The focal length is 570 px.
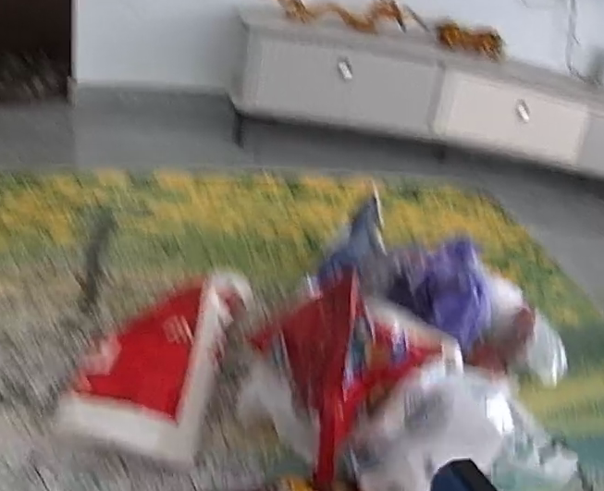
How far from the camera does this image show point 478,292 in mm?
317

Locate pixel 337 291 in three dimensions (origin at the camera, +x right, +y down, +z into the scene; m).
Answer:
(0.014, 0.018, 0.222)

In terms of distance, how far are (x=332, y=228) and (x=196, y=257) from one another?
0.122 metres

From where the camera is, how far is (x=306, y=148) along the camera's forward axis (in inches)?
73.75

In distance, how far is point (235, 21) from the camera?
1865mm

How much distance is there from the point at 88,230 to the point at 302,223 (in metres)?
0.169

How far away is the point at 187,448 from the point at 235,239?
0.207 metres

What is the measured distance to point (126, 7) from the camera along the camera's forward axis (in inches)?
71.42

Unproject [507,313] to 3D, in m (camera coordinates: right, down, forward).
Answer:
(0.126, 0.038, 0.329)

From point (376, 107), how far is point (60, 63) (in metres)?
1.264

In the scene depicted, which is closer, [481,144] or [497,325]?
[497,325]

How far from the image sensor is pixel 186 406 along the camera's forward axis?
0.244 metres

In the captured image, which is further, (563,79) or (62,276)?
(563,79)

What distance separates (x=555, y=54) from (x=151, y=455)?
2.263 metres

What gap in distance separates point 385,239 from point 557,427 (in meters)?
0.211

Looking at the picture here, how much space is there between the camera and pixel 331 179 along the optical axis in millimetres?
545

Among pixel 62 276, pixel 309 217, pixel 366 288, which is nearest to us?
pixel 366 288

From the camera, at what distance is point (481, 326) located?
31.8 centimetres

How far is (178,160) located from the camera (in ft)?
5.396

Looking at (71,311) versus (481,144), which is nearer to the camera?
(71,311)

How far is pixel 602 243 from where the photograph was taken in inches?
68.09

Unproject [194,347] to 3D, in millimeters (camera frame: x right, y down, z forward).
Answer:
(-51, 48, 263)

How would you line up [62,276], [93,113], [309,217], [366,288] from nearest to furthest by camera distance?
1. [366,288]
2. [62,276]
3. [309,217]
4. [93,113]
